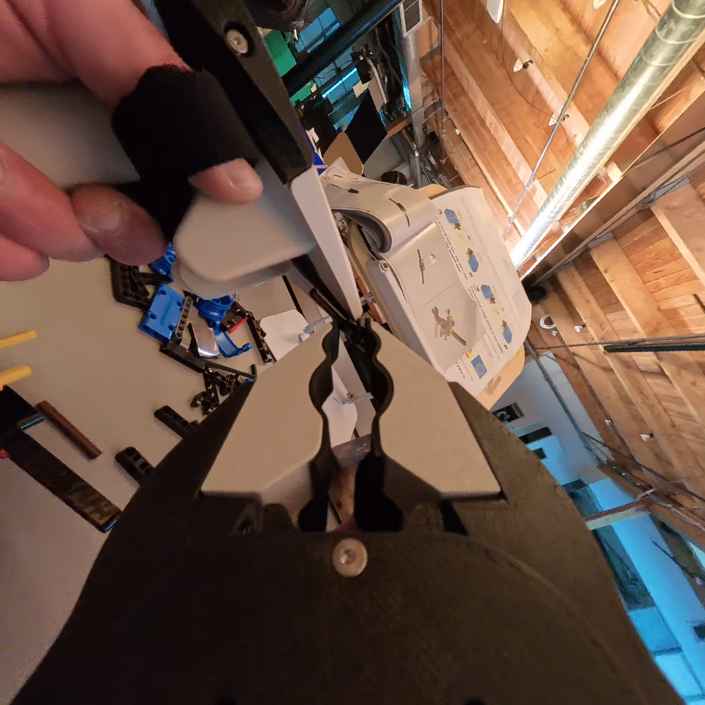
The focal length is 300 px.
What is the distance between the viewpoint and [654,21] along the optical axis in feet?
7.54

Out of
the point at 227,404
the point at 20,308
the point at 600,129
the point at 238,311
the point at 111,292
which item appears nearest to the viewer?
the point at 227,404

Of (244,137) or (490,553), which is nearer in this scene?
(490,553)

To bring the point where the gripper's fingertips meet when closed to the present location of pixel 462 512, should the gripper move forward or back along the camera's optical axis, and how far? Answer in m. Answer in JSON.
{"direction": "back", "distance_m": 0.093}

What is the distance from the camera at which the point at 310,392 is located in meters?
0.09

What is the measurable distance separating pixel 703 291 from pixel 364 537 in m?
4.70

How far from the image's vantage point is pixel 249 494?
6.3 cm

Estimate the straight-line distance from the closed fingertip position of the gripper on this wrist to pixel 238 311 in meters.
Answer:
0.24

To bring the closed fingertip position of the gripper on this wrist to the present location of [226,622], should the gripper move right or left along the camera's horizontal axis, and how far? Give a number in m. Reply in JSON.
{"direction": "left", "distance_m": 0.019}

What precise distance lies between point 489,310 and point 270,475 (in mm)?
484

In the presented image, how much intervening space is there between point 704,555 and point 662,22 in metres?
6.70

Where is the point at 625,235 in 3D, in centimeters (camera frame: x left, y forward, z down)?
(-332.5, 359.8, -142.2)

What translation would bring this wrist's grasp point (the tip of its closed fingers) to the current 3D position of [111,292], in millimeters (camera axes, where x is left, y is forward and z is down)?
(182, 71, -30)

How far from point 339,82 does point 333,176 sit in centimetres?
615.5

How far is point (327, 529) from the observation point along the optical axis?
324mm

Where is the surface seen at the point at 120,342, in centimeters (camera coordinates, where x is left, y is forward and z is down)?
(16.6, 21.2, -0.7)

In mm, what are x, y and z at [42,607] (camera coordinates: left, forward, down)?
(132, 126, 108)

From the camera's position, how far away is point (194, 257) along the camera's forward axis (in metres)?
0.10

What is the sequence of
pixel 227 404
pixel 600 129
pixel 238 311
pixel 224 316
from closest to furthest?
1. pixel 227 404
2. pixel 224 316
3. pixel 238 311
4. pixel 600 129

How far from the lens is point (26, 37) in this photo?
0.07 m

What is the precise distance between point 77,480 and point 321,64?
1.14 m

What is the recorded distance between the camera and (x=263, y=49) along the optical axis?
3.56 inches

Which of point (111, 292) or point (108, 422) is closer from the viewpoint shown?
point (108, 422)

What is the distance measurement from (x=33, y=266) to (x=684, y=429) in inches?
259.26

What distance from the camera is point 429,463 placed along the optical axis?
0.07m

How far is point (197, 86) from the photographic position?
0.274 feet

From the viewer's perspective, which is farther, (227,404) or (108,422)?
(108,422)
